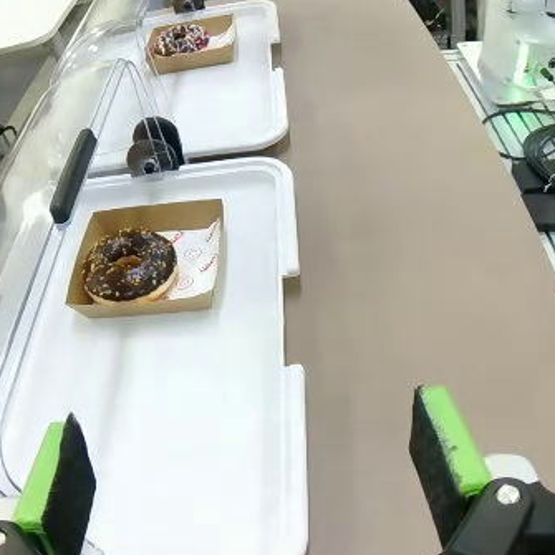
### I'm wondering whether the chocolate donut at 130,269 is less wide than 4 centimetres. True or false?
False

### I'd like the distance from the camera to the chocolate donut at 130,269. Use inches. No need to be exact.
That's 22 inches.

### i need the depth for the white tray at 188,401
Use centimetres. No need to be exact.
It's about 48 centimetres away.

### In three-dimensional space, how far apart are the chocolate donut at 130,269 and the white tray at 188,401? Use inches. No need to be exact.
Estimated: 6 inches.

